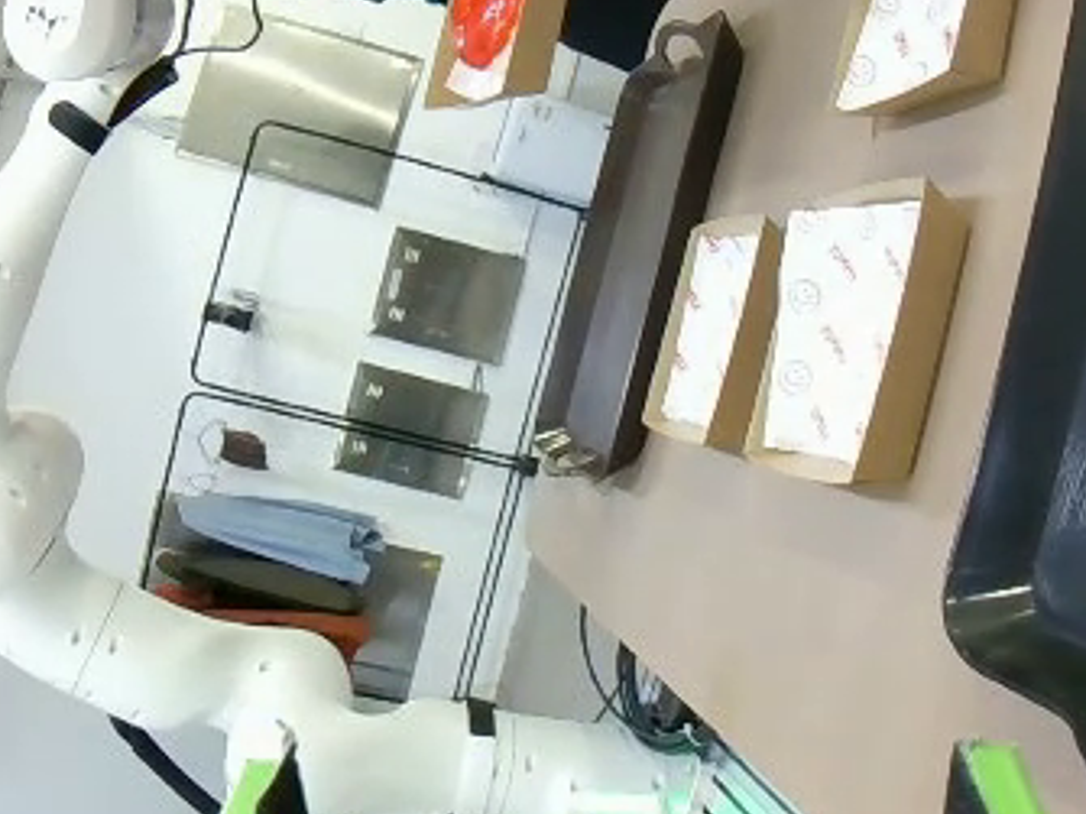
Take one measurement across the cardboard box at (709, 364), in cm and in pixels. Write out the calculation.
Real size ≈ 14.5 cm
Opposite edges: (690, 443), (746, 219)
Apparent size = √((746 - 690)² + (443 - 219)²) = 231 px
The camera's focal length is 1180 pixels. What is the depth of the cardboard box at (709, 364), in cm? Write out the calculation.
Depth = focal length × real size / apparent size = 1180 × 14.5 / 231 = 74.1 cm
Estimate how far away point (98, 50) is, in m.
0.719
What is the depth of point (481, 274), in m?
4.218
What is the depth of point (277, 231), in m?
3.993
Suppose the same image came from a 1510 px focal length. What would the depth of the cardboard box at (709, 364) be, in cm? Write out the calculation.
Depth = focal length × real size / apparent size = 1510 × 14.5 / 231 = 94.8 cm
